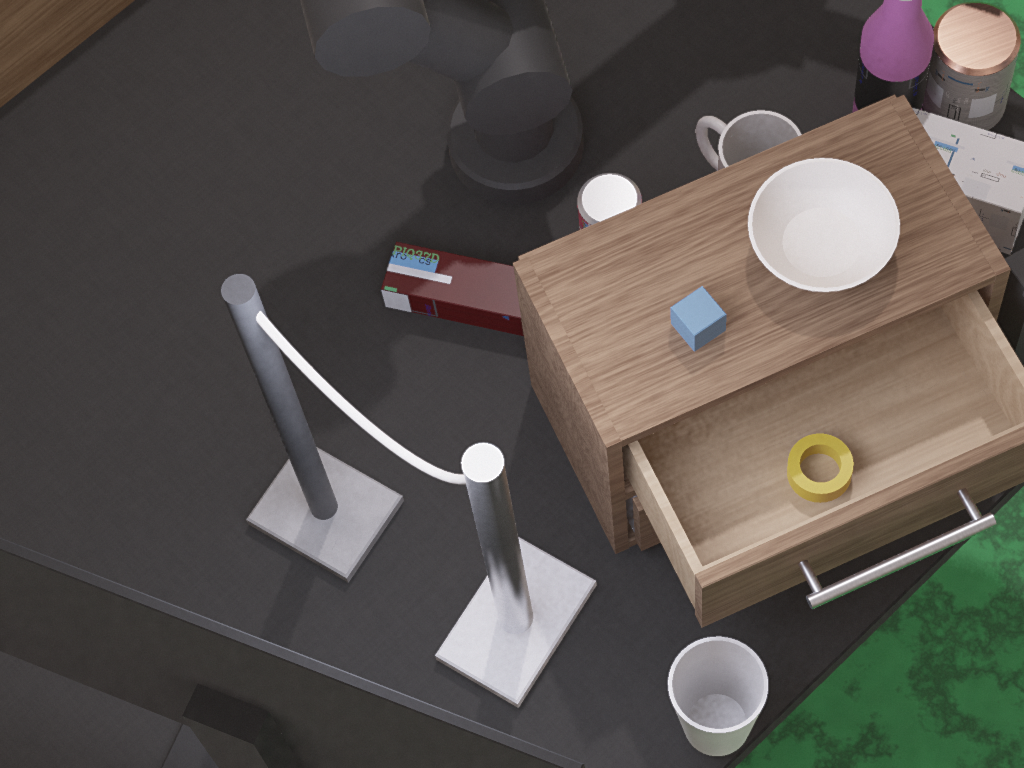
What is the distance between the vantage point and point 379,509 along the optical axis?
1960mm

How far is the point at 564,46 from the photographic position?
2.150m

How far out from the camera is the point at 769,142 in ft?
6.632

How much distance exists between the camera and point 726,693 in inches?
74.07

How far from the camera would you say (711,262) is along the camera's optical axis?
70.62 inches

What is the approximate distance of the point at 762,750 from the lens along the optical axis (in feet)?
8.266

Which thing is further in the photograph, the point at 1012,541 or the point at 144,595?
the point at 1012,541

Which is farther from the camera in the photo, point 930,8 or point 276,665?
point 930,8

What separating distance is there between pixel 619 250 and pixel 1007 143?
39.9 cm

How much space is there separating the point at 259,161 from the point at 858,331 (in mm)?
628

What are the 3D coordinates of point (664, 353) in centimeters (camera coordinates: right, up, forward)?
(11.5, 2.3, 176.5)

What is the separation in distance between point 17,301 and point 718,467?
26.05 inches

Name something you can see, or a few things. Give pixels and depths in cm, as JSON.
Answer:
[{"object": "cup", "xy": [717, 693], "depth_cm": 188.5}]

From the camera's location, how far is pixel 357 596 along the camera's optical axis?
6.385 ft

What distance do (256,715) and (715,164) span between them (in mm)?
702

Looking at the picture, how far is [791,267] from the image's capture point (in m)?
1.781

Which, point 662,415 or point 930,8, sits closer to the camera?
point 662,415

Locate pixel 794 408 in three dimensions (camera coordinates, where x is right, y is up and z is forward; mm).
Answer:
(223, -19, 1854)
